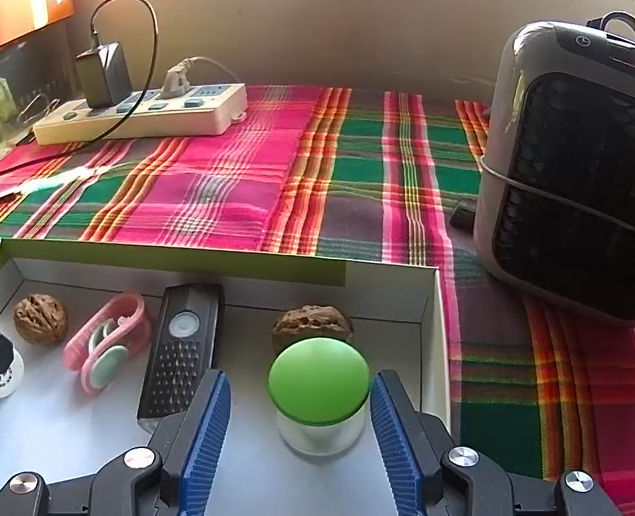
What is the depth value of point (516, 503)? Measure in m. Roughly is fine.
0.06 m.
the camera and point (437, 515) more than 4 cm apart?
Yes.
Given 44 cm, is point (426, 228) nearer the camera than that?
Yes.
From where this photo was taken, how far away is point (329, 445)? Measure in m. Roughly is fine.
0.13 m.
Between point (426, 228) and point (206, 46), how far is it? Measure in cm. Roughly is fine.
42 cm.
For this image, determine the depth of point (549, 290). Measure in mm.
170 mm.
